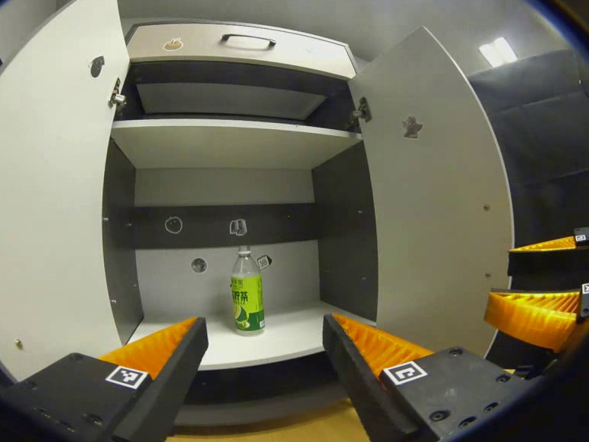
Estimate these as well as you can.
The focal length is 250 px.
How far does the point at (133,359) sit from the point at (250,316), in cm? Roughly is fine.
39 cm
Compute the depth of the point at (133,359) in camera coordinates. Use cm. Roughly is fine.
9 cm
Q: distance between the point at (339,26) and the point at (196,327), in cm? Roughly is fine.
213 cm
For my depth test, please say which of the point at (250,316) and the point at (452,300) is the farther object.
The point at (250,316)
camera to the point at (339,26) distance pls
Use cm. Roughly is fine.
126 cm
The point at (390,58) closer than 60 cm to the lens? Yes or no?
Yes
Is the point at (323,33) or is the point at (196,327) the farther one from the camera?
The point at (323,33)
